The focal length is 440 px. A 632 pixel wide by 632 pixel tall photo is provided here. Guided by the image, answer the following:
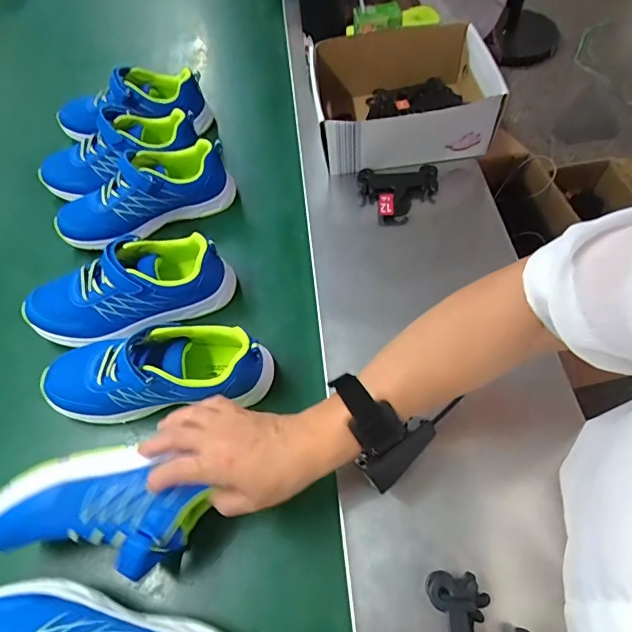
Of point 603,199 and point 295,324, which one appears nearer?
point 295,324

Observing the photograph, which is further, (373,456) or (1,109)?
(1,109)

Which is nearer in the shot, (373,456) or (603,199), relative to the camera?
(373,456)

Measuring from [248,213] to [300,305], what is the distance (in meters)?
0.207

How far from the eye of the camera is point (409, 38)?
65.0cm

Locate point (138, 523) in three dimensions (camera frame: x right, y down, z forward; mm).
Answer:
(-144, 168, 355)

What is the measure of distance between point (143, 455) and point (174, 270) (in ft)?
0.830

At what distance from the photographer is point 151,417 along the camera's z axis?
48.0 centimetres

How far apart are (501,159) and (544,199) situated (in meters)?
0.132

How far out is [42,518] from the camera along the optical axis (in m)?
0.363

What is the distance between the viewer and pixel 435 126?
0.552 meters

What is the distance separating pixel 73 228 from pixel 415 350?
0.488m

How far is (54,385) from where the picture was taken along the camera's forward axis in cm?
45.2

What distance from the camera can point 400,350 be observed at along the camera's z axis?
337mm

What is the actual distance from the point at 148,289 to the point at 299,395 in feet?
0.670

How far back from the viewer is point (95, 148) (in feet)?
2.050

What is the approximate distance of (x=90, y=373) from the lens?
17.55 inches

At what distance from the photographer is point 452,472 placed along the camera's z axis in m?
0.519

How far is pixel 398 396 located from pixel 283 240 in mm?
337

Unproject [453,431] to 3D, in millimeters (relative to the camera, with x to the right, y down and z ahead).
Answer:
(166, 140, 529)

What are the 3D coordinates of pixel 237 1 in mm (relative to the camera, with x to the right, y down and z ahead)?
(-198, -797, 1109)

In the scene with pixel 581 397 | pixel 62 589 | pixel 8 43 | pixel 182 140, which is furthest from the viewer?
pixel 8 43

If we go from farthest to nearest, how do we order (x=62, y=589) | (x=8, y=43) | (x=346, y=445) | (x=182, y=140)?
(x=8, y=43)
(x=182, y=140)
(x=62, y=589)
(x=346, y=445)
